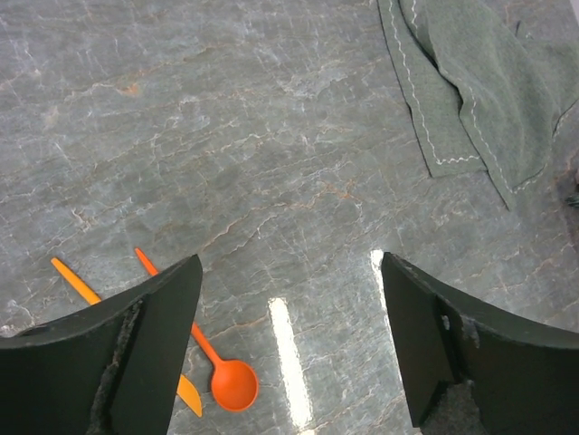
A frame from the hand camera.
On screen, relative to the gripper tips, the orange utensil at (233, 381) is lower.
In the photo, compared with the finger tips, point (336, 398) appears lower.
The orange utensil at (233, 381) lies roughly 9 inches from the fingertips.
